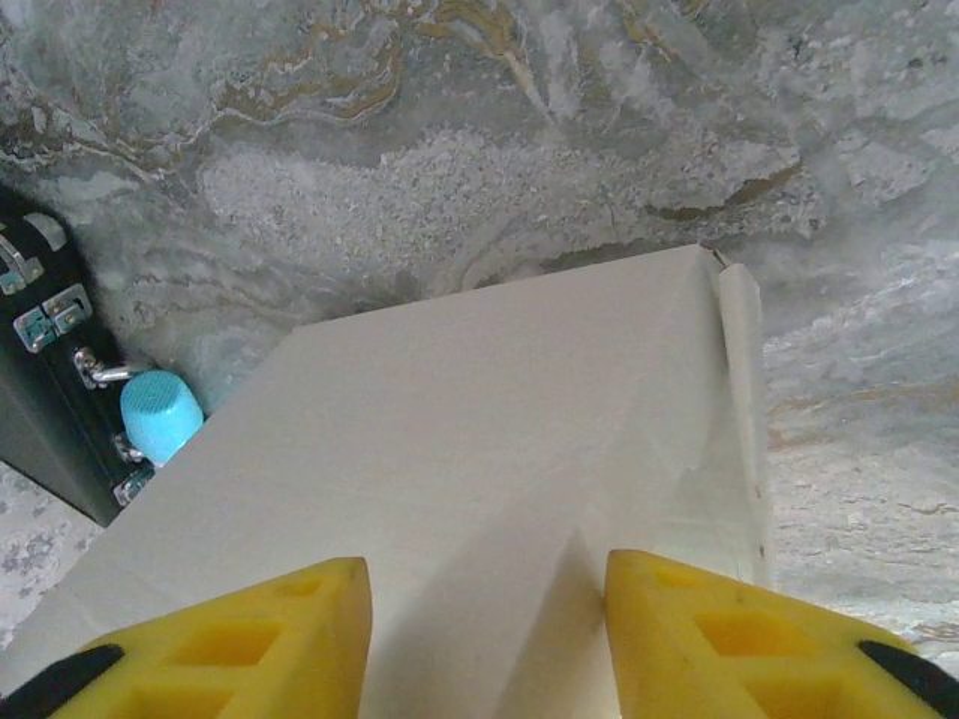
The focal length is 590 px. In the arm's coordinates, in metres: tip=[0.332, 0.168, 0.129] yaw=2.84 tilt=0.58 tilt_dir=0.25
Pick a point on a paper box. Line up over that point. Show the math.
Paper box: pixel (481, 441)
Spot straight below the gripper: (488, 581)
Error right in the image ≈ -0.018 m
Error up in the image ≈ -0.008 m, after correcting for the viewing angle (in raw pixels, the point is above the landing spot)
Image right, in the arm's axes = (cos(yaw), sin(yaw)) = (cos(2.84), sin(2.84)) = (-0.955, 0.297)
Image up, in the arm's axes = (-sin(yaw), cos(yaw)) = (-0.297, -0.955)
Move = error right × image right + error up × image up = -0.018 × (-0.955, 0.297) + (-0.008) × (-0.297, -0.955) = (0.020, 0.002) m
Target = tip + move = (0.332, 0.168) + (0.020, 0.002) = (0.352, 0.170) m
Length of the move = √(0.020² + 0.002²) = 0.02010 m
Already lined up (within 0.02 m)? 0.02010 ≥ 0.02, so no
